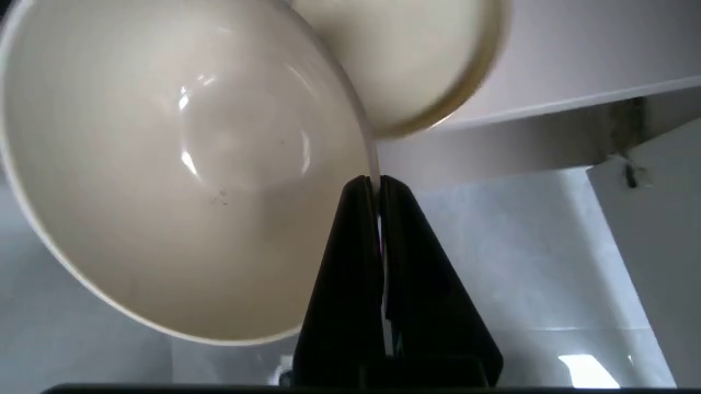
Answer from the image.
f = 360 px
Q1. Which is closest to the camera between the small plate at pixel (427,55) and the bowl at pixel (197,163)? Return JSON.
A1. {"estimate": "bowl"}

Q2. How far does the camera sit from the spot at (165,274)? Measure in millimeters. Return JSON.
A2. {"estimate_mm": 180}

Q3. Can you tell how far the spot at (153,245) is from the camera? Measure in millimeters. Return JSON.
A3. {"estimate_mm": 184}

Q4. What's the distance to the spot at (193,293) from the camera position? Measure in millimeters. Return JSON.
A4. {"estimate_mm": 178}

Q5. Checking: how far is the spot at (623,175) from my camera right now? Measure in millimeters. Return JSON.
A5. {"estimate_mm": 400}

